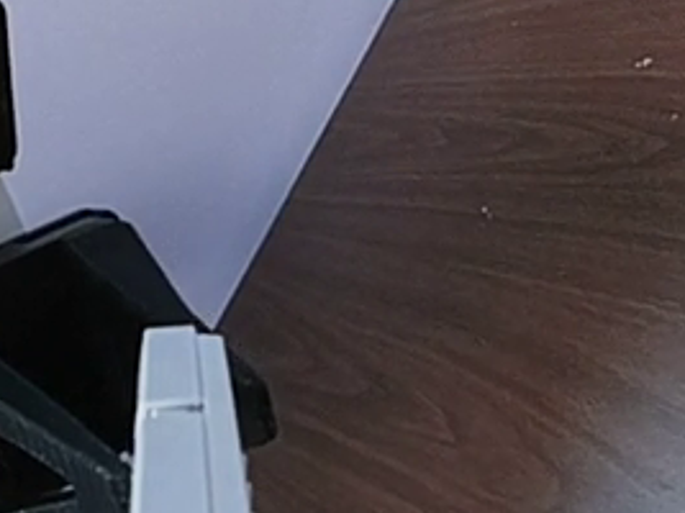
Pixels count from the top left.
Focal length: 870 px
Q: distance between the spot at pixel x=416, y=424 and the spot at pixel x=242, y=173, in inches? ~16 inches
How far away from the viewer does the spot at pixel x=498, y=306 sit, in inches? ~20 inches
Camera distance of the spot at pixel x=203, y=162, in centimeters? ~81 centimeters
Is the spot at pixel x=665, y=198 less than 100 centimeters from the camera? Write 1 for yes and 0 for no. 1
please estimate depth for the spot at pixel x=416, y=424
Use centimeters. ~51 centimeters
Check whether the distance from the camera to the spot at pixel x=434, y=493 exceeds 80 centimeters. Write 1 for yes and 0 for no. 0
